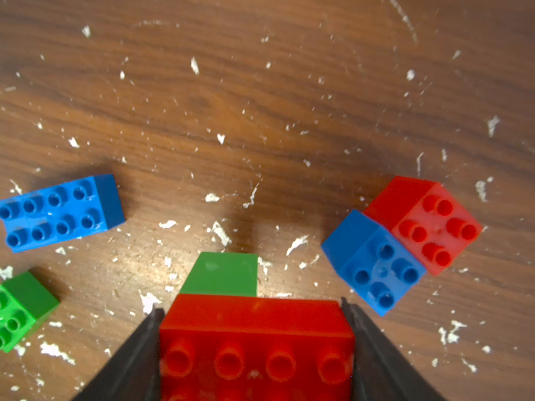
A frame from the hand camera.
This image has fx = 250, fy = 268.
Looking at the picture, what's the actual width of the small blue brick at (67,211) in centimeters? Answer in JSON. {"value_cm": 3.1}
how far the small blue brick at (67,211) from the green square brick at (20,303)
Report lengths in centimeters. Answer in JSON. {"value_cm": 6.6}
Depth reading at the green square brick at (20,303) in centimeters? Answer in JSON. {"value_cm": 15.6}
